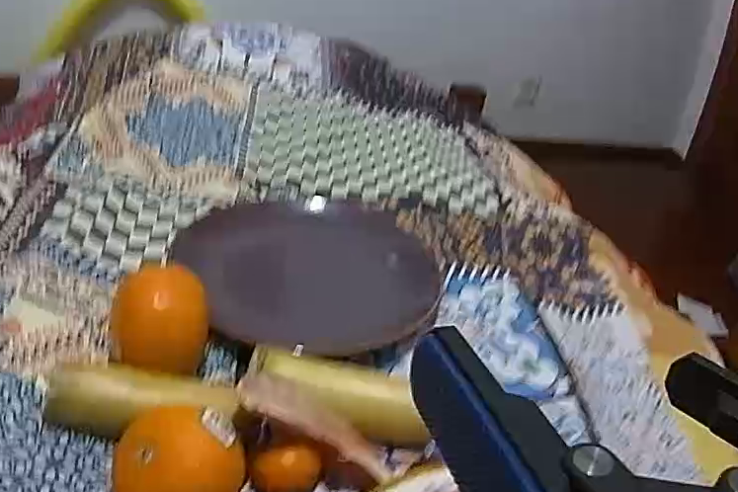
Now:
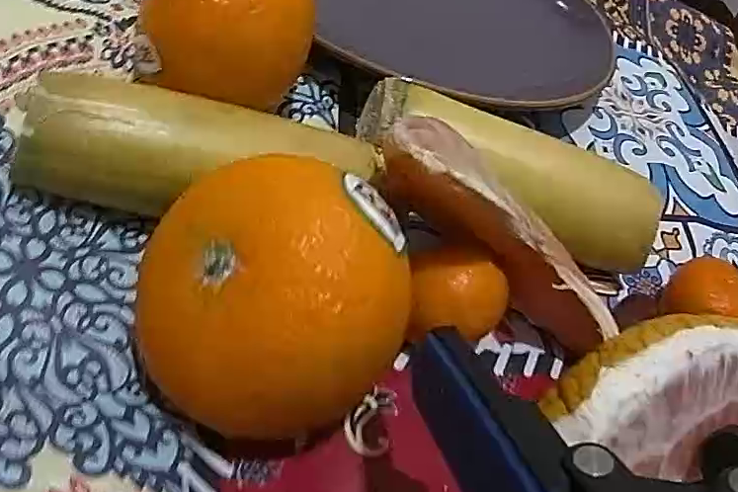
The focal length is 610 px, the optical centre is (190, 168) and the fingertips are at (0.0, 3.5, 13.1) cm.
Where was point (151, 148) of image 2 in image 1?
[117, 402]
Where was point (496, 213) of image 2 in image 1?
[294, 425]
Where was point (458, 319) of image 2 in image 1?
[285, 478]
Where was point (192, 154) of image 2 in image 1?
[137, 404]
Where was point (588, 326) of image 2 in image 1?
[367, 477]
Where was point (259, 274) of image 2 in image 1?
[163, 457]
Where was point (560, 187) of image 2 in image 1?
[361, 402]
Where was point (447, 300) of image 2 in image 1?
[278, 468]
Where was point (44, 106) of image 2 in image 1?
[60, 381]
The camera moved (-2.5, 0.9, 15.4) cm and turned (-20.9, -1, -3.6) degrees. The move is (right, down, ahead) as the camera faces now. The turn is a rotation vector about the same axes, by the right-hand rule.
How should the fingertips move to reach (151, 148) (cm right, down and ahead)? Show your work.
In image 1: (117, 402)
Lens distortion: too large to triangulate
Depth ≈ 16.2 cm
Right of the camera = (x - centre x) · depth / focal length = (151 - 190) · 16.2 / 610 = -1.0 cm
Down from the camera = (y - centre y) · depth / focal length = (148 - 168) · 16.2 / 610 = -0.5 cm
Offset = (right, down, depth) - fingertips = (-1.0, -0.5, 16.2) - (0.0, 3.5, 13.1) = (-1.0, -4.0, 3.1) cm
Would closing now pinch that exact spot? no
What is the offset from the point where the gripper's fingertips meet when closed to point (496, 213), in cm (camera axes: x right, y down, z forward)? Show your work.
In image 1: (294, 425)
Lens distortion: too large to triangulate
Depth ≈ 13.6 cm
Right of the camera ≈ 7.5 cm
Down from the camera ≈ 1.1 cm
Offset = (right, down, depth) - fingertips = (7.5, 1.1, 13.6) - (0.0, 3.5, 13.1) = (7.5, -2.4, 0.5) cm
Would closing now pinch that exact spot? no
